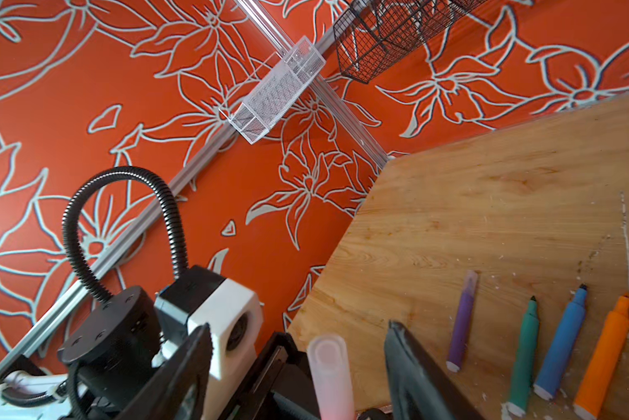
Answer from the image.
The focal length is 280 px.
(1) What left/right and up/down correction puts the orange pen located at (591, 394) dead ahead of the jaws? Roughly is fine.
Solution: right 26 centimeters, down 19 centimeters
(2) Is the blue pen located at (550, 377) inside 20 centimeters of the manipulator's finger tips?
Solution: no
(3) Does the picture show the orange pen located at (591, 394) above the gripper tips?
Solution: no
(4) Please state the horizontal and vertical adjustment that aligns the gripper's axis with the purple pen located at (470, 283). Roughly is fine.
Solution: right 25 centimeters, down 22 centimeters
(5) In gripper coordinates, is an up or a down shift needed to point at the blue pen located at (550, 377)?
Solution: down
